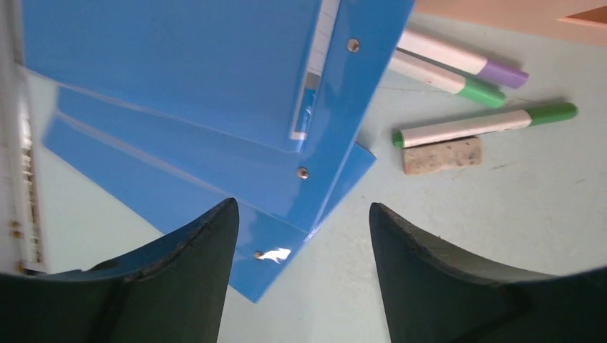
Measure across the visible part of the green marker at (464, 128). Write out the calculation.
True size ~ 12.5 cm
Edge pixels: (392, 141), (577, 109)
Size in the image = sqrt((577 - 392)**2 + (141 - 109)**2) = 188 px
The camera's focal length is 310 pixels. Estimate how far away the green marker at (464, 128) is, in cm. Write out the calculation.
Depth = focal length * true size / size in the image = 310 * 12.5 / 188 = 20.6 cm
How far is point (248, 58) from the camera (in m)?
0.193
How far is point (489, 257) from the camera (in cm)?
25.4
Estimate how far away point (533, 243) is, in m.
0.247
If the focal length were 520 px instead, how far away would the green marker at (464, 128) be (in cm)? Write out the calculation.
Depth = focal length * true size / size in the image = 520 * 12.5 / 188 = 34.6 cm
